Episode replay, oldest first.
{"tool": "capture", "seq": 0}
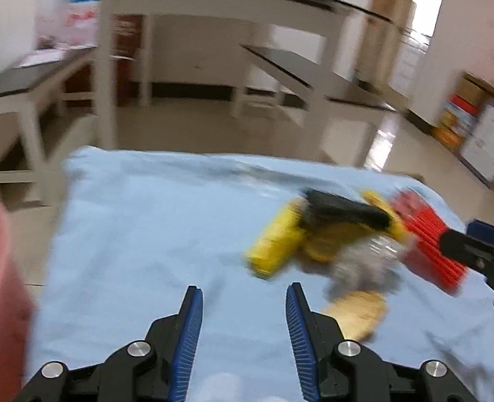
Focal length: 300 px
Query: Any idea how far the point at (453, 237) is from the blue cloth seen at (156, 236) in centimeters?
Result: 24.3 cm
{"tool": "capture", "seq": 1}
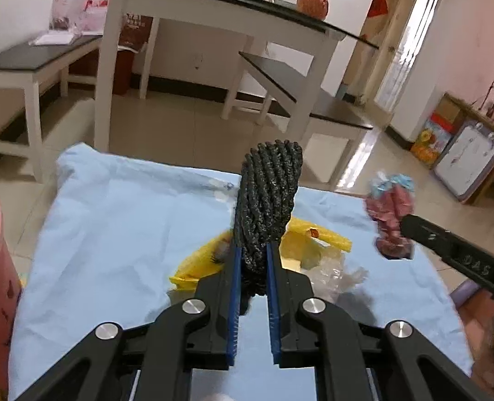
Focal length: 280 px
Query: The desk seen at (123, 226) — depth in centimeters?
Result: 28.6 cm
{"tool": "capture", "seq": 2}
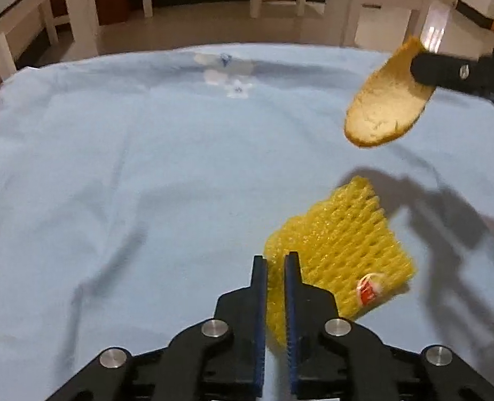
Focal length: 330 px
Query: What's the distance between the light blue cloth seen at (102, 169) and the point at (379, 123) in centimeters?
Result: 16.4 cm
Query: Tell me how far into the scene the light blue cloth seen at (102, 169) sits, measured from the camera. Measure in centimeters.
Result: 19.4 cm
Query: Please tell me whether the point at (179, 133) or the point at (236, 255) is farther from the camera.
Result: The point at (179, 133)
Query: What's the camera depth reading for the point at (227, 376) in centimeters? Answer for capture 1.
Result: 20.2 cm
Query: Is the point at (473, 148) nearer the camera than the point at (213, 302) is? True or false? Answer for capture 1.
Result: False
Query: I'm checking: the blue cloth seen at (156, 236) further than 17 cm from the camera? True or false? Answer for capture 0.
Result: True
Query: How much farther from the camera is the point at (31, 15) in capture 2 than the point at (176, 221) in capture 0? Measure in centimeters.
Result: 88.1 cm
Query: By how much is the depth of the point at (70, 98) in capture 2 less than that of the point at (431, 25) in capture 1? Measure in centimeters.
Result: 178.8 cm
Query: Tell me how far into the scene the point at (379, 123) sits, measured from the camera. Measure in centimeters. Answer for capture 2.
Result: 14.8 cm
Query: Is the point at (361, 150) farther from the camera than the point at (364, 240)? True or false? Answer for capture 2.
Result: True
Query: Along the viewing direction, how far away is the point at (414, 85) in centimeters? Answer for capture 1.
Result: 239.4 cm
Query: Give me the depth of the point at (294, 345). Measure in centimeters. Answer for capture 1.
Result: 7.1 cm
